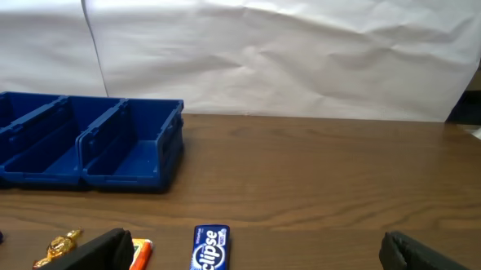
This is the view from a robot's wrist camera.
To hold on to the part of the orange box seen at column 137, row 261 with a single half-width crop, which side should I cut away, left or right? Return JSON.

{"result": "right"}

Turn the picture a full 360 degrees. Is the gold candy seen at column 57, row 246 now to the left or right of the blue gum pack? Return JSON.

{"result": "left"}

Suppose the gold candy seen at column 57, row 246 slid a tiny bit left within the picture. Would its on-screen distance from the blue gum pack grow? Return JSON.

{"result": "yes"}

